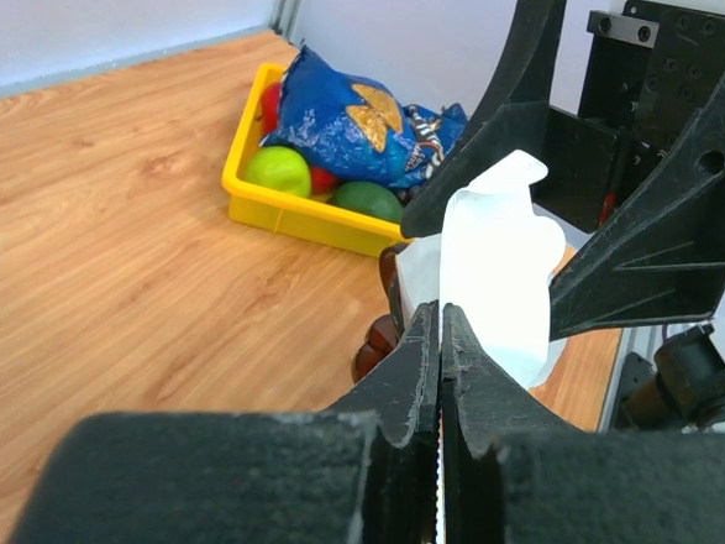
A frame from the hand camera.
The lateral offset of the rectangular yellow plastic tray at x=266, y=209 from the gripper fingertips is 18.2 cm to the left.
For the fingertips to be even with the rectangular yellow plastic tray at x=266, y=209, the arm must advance 29.5 cm.
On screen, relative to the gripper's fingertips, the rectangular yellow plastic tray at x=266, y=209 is higher.
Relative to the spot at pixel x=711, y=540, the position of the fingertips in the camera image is higher.
